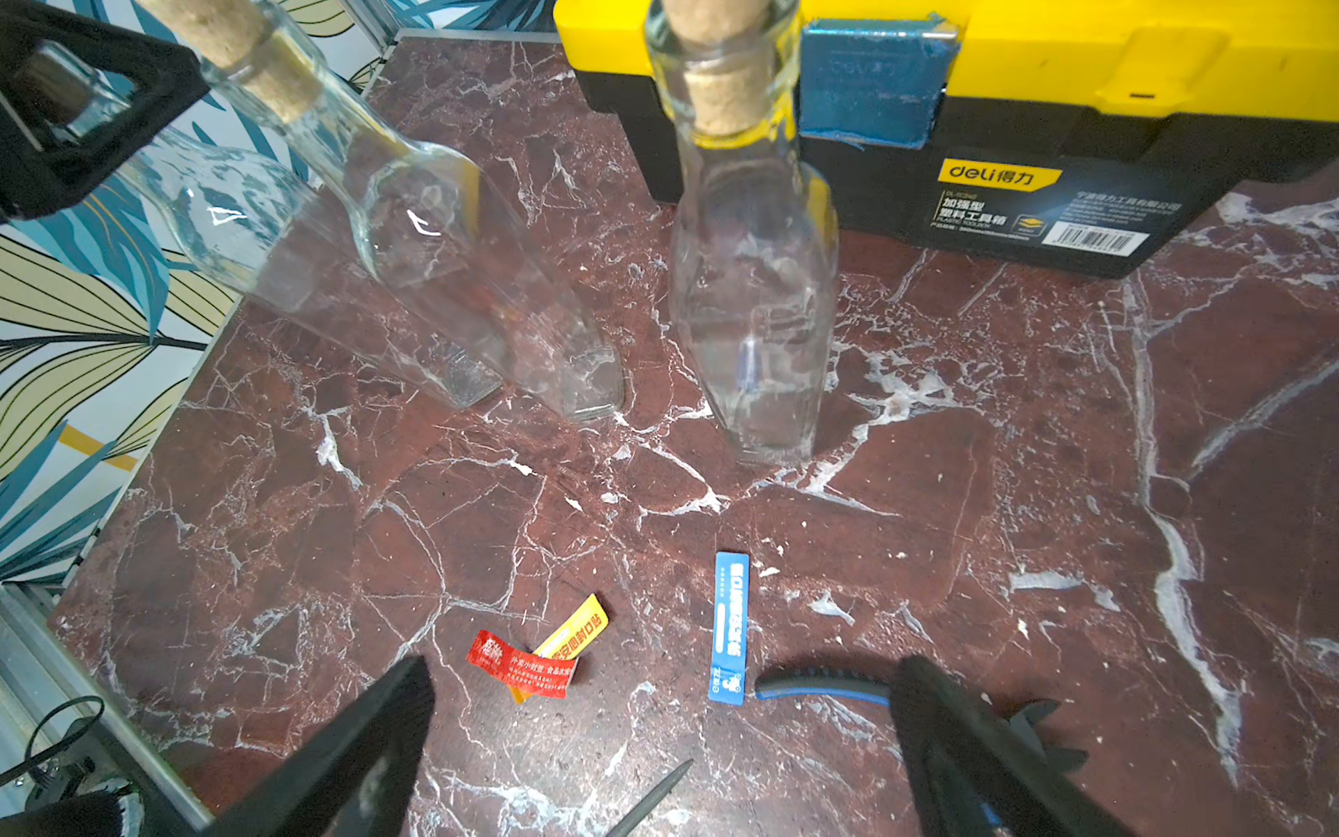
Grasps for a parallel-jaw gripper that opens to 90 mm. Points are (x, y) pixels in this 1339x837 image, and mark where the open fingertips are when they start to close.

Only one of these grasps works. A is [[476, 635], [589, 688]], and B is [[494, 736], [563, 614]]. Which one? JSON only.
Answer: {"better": "A", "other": "slips"}

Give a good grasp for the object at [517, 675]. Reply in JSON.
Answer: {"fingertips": [[491, 684], [509, 620]]}

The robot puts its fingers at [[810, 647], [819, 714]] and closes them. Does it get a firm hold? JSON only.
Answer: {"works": true}

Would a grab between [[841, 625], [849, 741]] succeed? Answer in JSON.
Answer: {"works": true}

